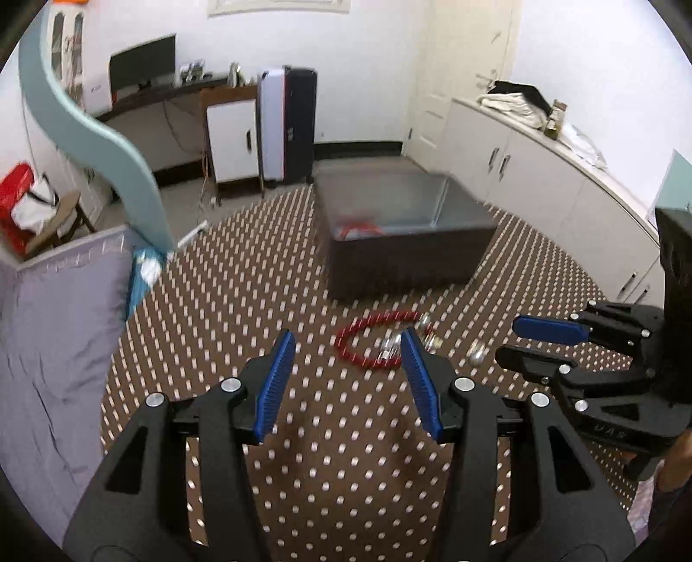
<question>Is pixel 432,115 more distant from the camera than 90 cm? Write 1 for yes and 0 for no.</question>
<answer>1</answer>
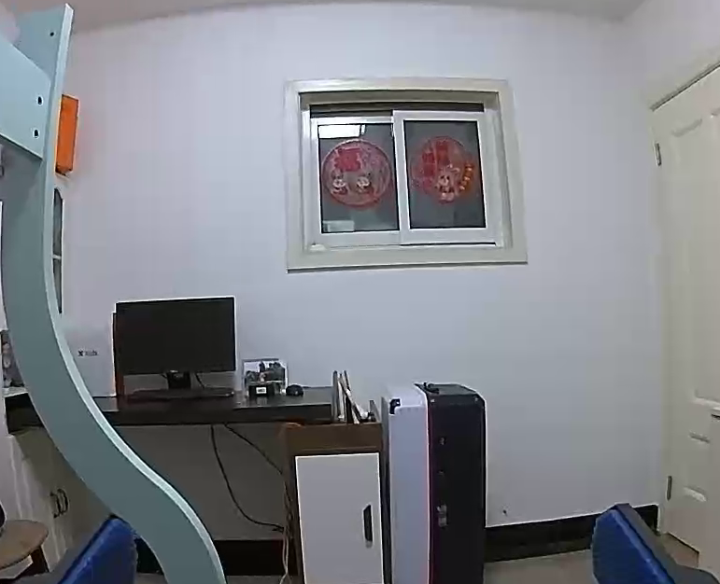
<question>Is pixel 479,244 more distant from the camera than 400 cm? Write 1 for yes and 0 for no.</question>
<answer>0</answer>
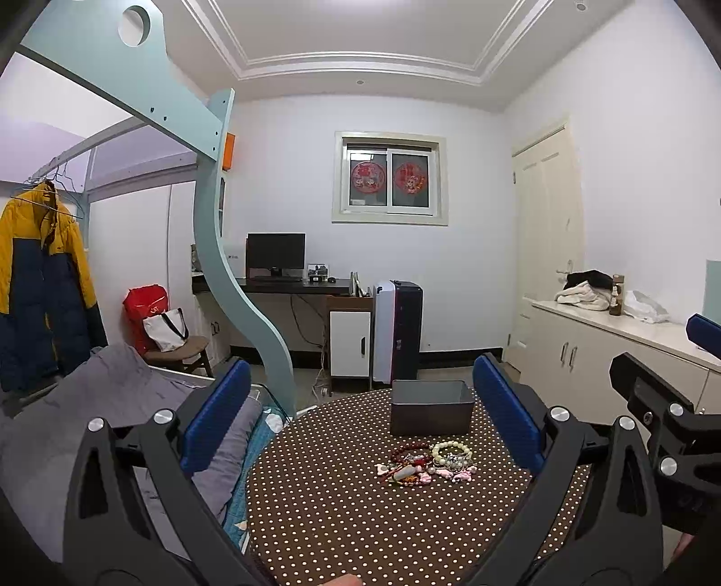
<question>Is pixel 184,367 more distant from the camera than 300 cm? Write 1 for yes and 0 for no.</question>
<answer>0</answer>
